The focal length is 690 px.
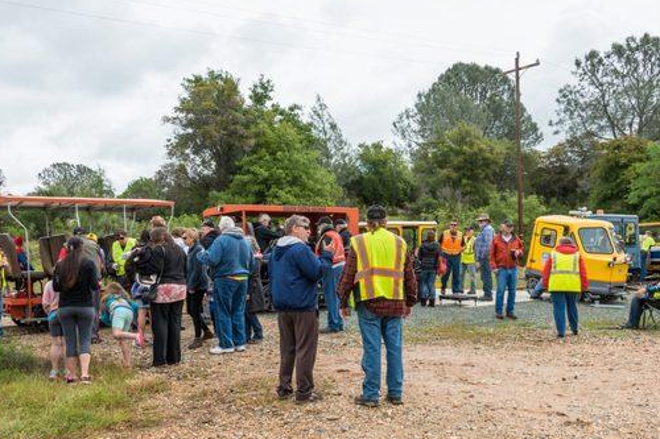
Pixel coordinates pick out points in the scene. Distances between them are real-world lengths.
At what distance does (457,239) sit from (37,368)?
973 centimetres

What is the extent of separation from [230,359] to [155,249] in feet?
5.49

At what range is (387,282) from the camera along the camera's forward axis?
6.10m

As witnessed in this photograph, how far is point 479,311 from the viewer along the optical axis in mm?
13401

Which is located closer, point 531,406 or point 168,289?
point 531,406

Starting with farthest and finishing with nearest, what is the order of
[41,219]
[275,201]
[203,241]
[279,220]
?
[275,201], [279,220], [41,219], [203,241]

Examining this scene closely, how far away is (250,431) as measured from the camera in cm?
550

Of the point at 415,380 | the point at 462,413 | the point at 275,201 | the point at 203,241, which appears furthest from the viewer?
the point at 275,201

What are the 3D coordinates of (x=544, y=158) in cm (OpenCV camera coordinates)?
(1605, -454, 5130)

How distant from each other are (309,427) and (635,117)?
53.0 meters

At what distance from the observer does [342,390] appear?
6.67m

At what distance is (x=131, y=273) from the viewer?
8.50 m

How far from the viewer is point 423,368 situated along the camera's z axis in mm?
7910

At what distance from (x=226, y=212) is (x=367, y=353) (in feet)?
26.2

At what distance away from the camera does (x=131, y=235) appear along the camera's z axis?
49.1ft

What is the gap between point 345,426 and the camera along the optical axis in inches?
218

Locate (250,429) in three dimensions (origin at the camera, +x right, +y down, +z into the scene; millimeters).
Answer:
(-648, 1703, 5569)

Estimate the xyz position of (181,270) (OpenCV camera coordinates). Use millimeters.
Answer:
(-1784, 619, 8286)

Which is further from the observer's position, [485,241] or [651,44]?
[651,44]

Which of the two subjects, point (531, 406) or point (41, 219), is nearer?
point (531, 406)

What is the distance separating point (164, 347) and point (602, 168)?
39.5m

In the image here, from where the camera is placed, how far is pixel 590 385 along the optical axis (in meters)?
7.09

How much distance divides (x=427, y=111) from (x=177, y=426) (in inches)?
2046
